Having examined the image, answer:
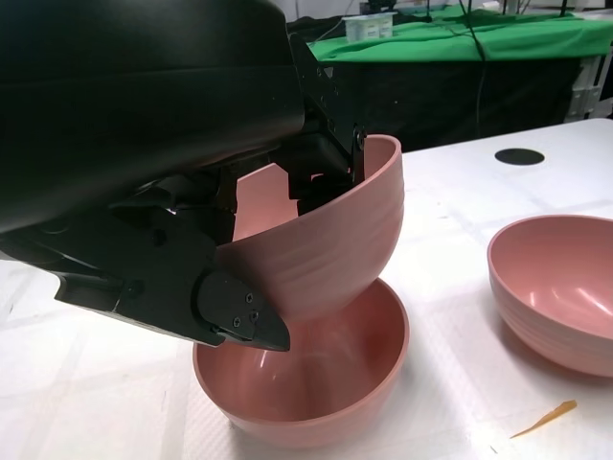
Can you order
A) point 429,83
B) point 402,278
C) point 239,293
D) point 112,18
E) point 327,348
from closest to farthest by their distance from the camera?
point 112,18 < point 239,293 < point 327,348 < point 402,278 < point 429,83

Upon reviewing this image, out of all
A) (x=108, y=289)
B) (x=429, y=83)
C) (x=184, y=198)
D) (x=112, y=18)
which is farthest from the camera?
(x=429, y=83)

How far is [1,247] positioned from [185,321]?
0.143 ft

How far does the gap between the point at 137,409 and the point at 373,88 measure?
716mm

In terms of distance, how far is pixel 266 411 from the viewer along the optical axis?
0.718 ft

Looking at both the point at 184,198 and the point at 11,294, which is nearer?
the point at 184,198

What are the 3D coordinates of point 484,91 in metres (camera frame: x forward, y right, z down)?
(0.806, 0.368, -0.296)

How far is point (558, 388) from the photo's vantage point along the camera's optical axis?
0.22 meters

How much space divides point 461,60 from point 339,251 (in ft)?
2.62

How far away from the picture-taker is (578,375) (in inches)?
8.93

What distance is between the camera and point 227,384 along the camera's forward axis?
0.21 meters

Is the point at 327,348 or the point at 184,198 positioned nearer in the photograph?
the point at 184,198

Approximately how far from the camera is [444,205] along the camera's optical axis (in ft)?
1.36

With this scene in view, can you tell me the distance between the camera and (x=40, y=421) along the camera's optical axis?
0.792 feet

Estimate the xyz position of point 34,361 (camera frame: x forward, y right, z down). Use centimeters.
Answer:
(28.2, -20.8, 9.9)

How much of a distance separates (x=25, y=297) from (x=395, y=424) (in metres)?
0.35

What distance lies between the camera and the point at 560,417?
208mm

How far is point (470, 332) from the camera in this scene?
265 mm

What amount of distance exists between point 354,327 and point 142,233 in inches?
7.37

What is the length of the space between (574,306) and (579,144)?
0.34 m

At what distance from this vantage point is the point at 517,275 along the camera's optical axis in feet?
0.90

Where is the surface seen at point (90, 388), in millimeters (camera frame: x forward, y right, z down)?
(258, -152, 109)
